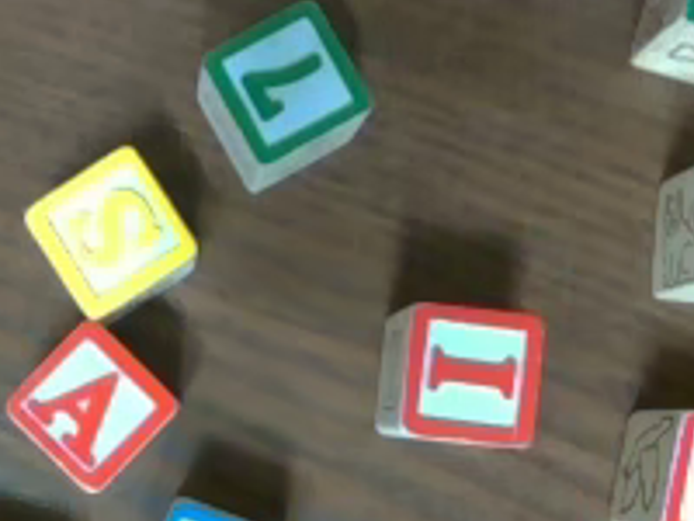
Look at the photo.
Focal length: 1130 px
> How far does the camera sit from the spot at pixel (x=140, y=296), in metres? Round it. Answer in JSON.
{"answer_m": 0.27}
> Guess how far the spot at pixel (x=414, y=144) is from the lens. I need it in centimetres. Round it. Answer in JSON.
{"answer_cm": 30}
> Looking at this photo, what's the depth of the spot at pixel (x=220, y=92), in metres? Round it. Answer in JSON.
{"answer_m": 0.26}
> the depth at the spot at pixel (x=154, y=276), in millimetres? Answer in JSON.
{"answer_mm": 254}
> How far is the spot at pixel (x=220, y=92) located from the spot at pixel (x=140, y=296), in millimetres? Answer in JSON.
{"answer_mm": 51}
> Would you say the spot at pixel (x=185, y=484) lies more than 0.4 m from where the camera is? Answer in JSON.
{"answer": false}
